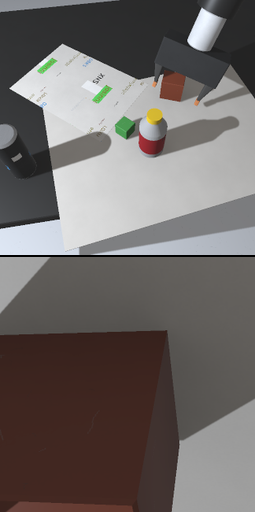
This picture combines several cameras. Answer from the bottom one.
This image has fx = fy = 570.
Input: Which lies at a shorter distance from the camera: the block located at (48, 463) or the point at (184, 375)?
Output: The block located at (48, 463)
Input: camera to the point at (67, 318) distance pls
Answer in centimeters. Roughly is fine.
Output: 15cm
Input: Determine whether the point at (190, 348) or the point at (183, 469) is closer to the camera.
Output: The point at (190, 348)
Input: Depth to the point at (28, 458), please. Answer in centimeters. Roughly is fine.
Output: 12cm
Input: How far apart, point to point, are the point at (67, 318) and the block located at (48, 463) (centimeters)? Roughly is fine.
Output: 5cm
Input: Is the point at (125, 285) nearer the camera than the point at (176, 487), or is it the reverse?
Output: The point at (125, 285)
